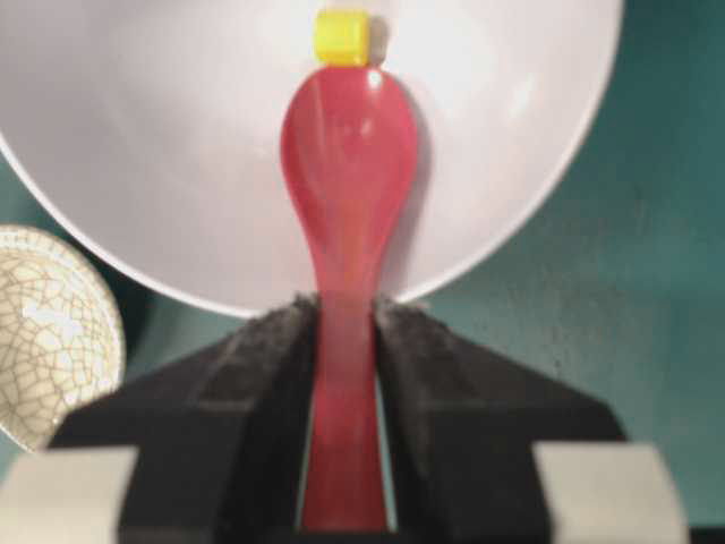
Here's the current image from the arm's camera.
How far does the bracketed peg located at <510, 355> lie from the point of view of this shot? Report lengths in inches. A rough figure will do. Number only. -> Not in this picture.
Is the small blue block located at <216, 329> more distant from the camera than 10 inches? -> Not in frame.
